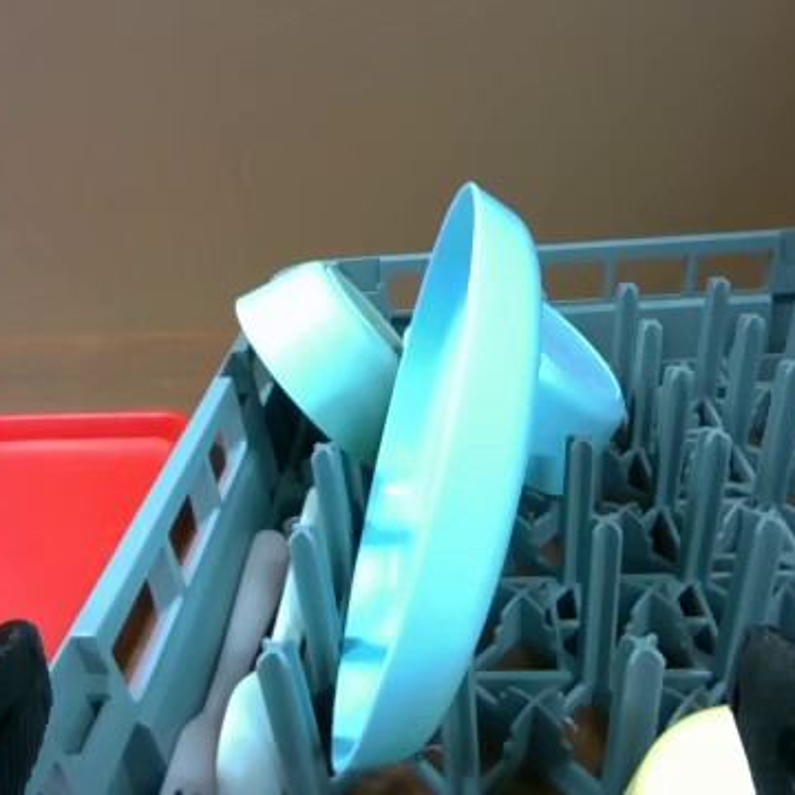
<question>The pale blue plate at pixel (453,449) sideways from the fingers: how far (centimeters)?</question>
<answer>Around 1.2 centimeters to the right.</answer>
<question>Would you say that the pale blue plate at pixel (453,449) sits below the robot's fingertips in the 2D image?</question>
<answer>No.</answer>
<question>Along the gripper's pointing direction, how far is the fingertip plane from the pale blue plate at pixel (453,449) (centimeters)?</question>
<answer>5.0 centimeters more.</answer>
